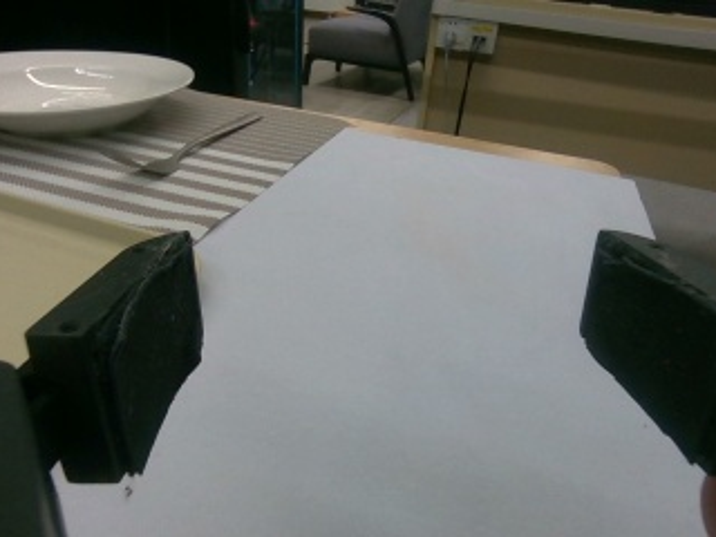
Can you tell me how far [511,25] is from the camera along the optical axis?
1.331 metres

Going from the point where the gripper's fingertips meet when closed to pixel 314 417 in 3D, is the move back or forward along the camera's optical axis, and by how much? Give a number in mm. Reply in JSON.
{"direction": "forward", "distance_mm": 59}

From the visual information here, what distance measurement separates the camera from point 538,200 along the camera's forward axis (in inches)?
13.48

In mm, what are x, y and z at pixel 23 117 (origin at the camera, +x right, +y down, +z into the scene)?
(-232, -105, 334)

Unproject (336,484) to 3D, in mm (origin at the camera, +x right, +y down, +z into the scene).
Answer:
(-7, 67, 150)

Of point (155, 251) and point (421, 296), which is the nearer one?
point (155, 251)

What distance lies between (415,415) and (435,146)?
302 millimetres

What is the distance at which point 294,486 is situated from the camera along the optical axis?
0.149 m

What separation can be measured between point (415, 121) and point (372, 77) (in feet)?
3.865

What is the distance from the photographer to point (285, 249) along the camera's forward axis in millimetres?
264

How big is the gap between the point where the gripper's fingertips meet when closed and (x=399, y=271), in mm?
142

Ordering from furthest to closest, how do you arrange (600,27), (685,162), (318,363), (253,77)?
1. (253,77)
2. (685,162)
3. (600,27)
4. (318,363)

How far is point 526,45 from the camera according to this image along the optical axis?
1.338 metres

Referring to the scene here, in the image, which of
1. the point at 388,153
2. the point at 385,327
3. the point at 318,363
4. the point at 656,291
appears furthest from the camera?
the point at 388,153

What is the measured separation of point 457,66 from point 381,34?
183.7 cm

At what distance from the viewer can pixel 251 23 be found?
1.531 metres

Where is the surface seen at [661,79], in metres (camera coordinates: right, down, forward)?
(0.791, -0.494, 1.260)

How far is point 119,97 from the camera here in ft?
1.475

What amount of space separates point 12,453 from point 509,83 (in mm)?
1530

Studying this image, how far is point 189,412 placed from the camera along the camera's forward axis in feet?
0.556

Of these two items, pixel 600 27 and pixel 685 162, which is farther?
pixel 685 162

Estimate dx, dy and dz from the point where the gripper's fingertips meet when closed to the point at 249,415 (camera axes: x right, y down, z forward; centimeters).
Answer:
(-4.7, 4.5, 5.8)

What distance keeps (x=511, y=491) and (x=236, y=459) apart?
8.8 cm

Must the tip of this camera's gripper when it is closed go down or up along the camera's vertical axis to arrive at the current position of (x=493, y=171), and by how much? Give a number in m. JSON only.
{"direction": "up", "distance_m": 0.083}

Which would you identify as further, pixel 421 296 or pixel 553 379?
pixel 421 296

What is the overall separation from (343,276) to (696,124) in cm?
142.5

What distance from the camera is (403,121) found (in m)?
2.833
